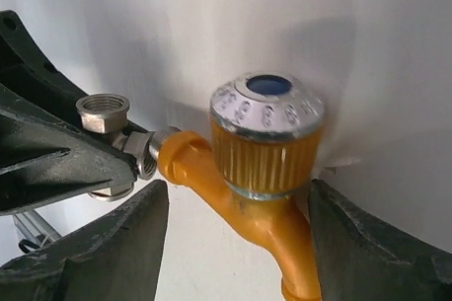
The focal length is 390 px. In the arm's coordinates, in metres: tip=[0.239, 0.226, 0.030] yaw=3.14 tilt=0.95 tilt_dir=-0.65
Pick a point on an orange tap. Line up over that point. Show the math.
Orange tap: pixel (264, 173)
Spot straight below the gripper: (238, 186)
Error right in the picture ~ 0.021 m
Error up in the picture ~ 0.017 m
Picture right, in the arm's axes = (cos(yaw), sin(yaw)) = (cos(3.14), sin(3.14)) = (-1.000, 0.002)
Picture up, in the arm's axes = (-sin(yaw), cos(yaw)) = (-0.002, -1.000)
Move = error right * picture right + error up * picture up = 0.021 * (-1.000, 0.002) + 0.017 * (-0.002, -1.000) = (-0.021, -0.017) m
Target = tip + move = (0.239, 0.226) + (-0.021, -0.017) = (0.218, 0.209) m
Length of the move = sqrt((-0.021)**2 + (-0.017)**2) = 0.027 m
Lined up already (within 0.02 m)? 0.027 >= 0.02, so no
